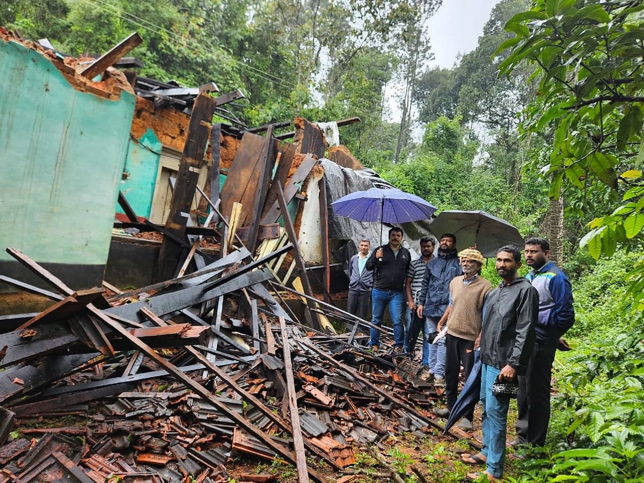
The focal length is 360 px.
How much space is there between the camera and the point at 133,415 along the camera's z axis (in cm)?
304

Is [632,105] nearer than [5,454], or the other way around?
[632,105]

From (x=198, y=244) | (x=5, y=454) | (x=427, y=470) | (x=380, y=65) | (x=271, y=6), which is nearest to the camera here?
(x=5, y=454)

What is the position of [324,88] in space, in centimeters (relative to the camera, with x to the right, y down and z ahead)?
(15, -790, 1886)

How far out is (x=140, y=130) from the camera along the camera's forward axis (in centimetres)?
876

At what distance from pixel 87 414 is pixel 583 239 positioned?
3739mm

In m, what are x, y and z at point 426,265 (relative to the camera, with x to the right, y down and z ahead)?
(1.46, 0.34, 5.11)

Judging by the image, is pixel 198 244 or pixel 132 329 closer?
pixel 132 329

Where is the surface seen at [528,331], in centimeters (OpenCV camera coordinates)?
(152, 66, 268)

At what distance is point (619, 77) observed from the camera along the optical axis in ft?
6.21

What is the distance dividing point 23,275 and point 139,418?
91.0 inches

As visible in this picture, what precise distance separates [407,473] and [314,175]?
257 inches

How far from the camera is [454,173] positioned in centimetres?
1683

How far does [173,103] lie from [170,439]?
313 inches

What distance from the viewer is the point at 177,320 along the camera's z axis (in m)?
4.76

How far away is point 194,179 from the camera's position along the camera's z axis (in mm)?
6309

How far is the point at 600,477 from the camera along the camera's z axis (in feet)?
5.53

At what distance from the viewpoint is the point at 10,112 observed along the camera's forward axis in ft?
12.5

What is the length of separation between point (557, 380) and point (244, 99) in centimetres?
1609

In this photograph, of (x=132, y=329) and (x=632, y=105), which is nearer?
(x=632, y=105)

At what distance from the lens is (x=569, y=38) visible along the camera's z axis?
5.10 feet

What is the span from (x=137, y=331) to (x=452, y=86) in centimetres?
3045

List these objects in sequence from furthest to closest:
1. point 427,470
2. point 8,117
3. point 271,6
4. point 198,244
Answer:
1. point 271,6
2. point 198,244
3. point 8,117
4. point 427,470
